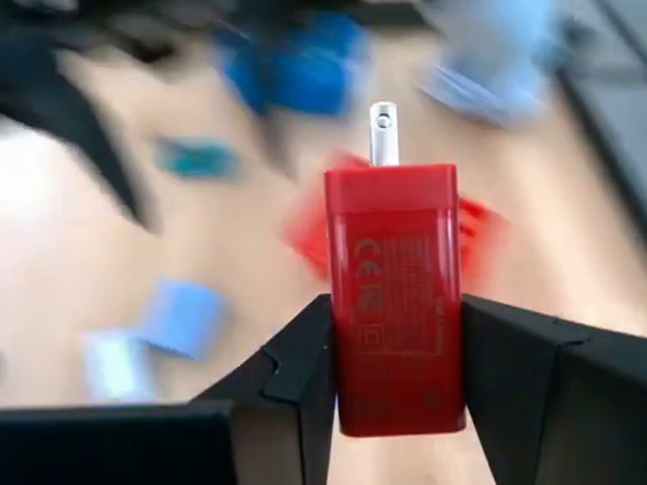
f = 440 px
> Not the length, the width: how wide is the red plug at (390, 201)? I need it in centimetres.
The red plug at (390, 201): about 2.7cm.
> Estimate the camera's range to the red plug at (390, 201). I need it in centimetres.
The camera is 9.2cm from the red plug at (390, 201).
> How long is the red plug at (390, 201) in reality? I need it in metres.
0.078m, roughly.
